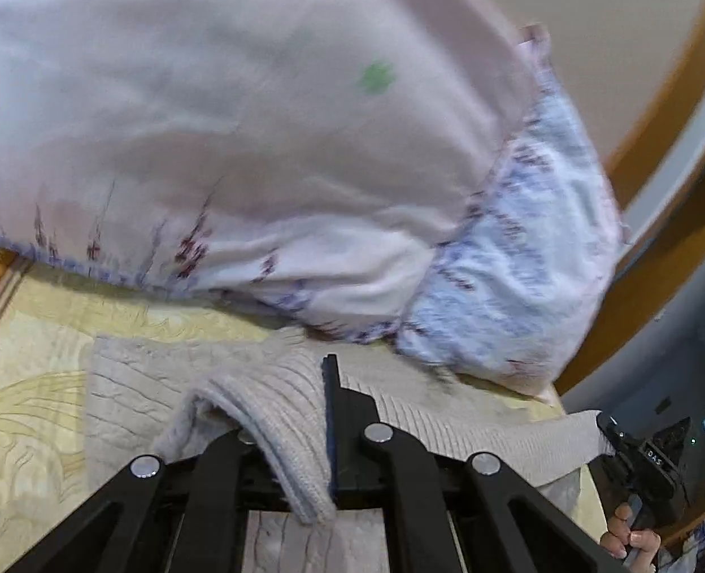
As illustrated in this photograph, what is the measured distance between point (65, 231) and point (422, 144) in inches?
9.53

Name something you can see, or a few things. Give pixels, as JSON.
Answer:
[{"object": "beige cable-knit sweater", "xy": [283, 421]}, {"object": "bed", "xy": [7, 382]}]

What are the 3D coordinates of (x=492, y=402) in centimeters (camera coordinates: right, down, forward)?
(19.8, 16.0, 43.6)

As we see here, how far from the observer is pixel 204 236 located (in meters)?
0.199

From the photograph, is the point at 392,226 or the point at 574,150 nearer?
the point at 392,226

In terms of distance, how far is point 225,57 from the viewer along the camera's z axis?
0.131 meters

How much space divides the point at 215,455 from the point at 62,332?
6.81 inches

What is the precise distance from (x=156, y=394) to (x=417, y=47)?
268 mm

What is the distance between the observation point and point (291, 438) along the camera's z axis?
3.01 inches

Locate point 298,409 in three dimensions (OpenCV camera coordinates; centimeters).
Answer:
(-1.4, 3.3, 8.9)

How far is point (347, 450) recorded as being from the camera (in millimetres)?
79

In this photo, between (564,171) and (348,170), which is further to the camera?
(564,171)

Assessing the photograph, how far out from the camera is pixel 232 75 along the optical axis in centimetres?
13.8

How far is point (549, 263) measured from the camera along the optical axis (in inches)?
14.71

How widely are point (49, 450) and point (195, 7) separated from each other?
232mm

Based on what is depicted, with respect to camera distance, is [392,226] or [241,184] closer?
[241,184]

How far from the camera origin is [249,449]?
7.4cm

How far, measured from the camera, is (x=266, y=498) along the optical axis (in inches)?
2.61
